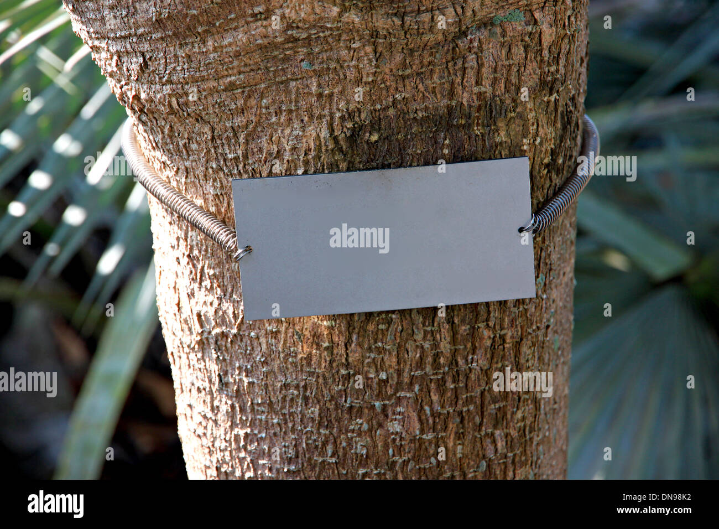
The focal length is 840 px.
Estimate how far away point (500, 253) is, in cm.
36.3
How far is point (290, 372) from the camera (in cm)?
37.5
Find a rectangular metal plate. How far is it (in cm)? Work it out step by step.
Location: (392, 243)
Endpoints: (239, 245), (530, 217)
Size in pixels = √((530 - 239)² + (245 - 217)²) = 292 px
Physical size ≈ 12.4 cm
Distance from the camera = focal length × physical size / size in pixels = 840 × 12.4 / 292 = 35.7 cm
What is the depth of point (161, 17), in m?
0.332
